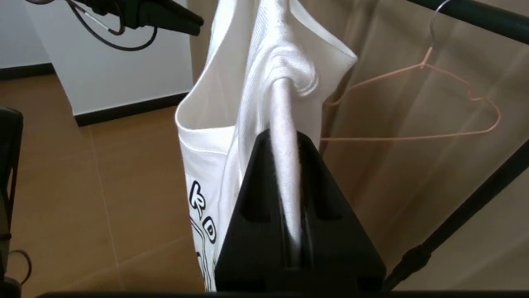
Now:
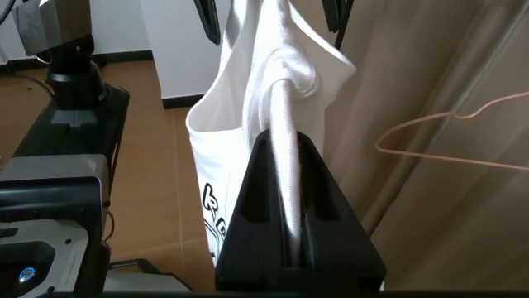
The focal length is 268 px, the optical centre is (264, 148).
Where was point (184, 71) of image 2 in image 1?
[95, 83]
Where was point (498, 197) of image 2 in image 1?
[386, 163]
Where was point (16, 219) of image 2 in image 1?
out of view
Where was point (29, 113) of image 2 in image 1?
out of view
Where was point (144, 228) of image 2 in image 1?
[70, 260]
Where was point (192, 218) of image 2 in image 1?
[126, 237]
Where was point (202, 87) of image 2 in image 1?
[119, 98]
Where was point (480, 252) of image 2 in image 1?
[383, 212]
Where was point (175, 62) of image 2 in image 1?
[83, 74]
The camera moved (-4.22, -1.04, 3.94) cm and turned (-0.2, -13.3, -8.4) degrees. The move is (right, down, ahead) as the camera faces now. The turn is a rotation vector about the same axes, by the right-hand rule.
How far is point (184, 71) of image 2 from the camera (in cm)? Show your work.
Match in image 1: (95, 83)
Lens distortion: small
Corrected for the turn = (95, 83) rotated by (0.2, 13.3, 8.4) degrees = (182, 71)
Shift in x = 182 - 184 = -2 px, too small to triangulate
Estimated depth ~ 181.8 cm
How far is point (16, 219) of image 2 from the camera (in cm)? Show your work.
Match in image 1: out of view, so can't triangulate
Estimated depth ~ 37.5 cm
